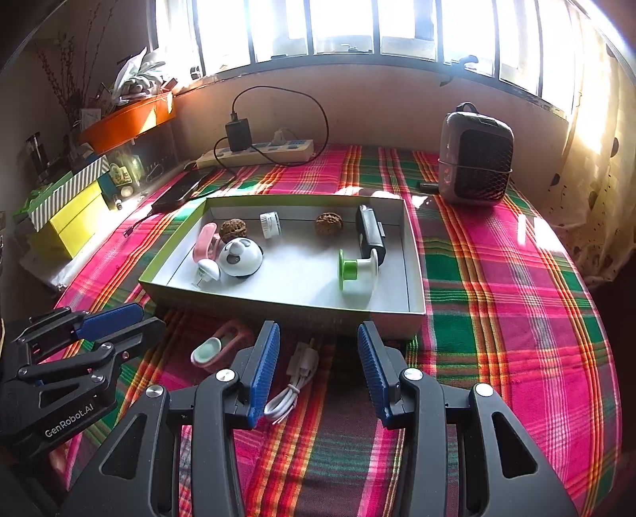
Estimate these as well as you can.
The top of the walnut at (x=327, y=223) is 26 millimeters above the table.
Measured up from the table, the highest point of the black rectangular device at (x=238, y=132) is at 89 millimeters.
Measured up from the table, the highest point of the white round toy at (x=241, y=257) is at 29 millimeters.
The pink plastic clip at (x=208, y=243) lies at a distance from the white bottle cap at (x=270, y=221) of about 68 millimeters.
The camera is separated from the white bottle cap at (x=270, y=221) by 250 millimeters.
